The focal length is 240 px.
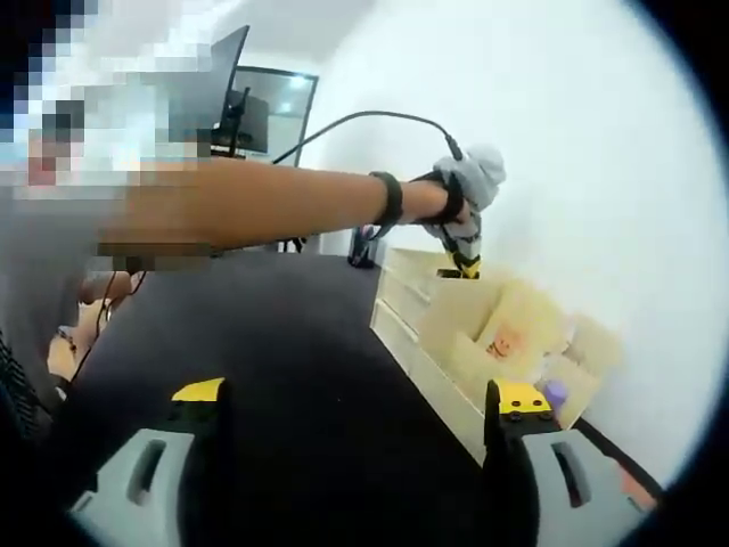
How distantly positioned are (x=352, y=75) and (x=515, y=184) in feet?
4.392

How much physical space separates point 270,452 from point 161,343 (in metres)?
0.223

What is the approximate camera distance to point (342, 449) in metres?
0.186

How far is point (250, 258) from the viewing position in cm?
65.4

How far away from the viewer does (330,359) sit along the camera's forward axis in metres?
0.322

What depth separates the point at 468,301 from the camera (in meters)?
0.302

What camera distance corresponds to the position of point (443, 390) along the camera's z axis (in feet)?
0.800

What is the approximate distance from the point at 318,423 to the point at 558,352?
294 millimetres

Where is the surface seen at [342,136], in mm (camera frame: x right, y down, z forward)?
(-109, -769, 1206)

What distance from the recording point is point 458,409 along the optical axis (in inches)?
8.55

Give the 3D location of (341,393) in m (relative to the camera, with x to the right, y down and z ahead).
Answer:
(-0.025, 0.144, 0.262)

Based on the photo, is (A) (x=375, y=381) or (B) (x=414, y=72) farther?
(B) (x=414, y=72)

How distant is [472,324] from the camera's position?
32.3cm

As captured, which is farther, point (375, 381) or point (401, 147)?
point (401, 147)

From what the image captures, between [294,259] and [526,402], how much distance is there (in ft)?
2.339

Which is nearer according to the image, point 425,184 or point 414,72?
point 425,184

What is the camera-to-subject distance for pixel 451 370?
30.5 cm
